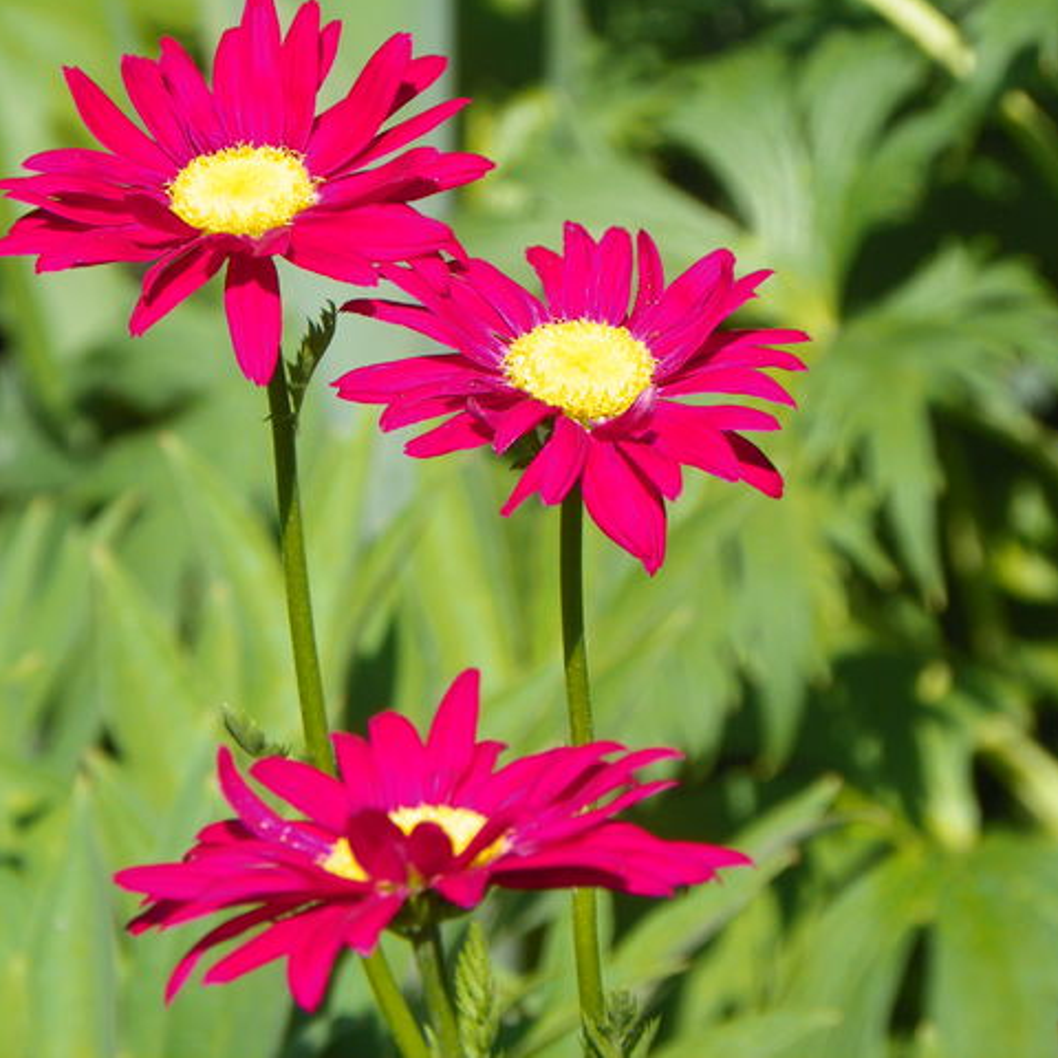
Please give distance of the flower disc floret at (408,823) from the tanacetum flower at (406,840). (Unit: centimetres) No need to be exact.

Approximately 3 cm

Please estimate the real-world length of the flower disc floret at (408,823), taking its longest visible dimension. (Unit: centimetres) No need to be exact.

Approximately 2 cm

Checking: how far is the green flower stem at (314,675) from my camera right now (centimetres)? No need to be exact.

Approximately 37 cm

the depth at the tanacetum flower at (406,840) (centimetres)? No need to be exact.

Approximately 36 cm

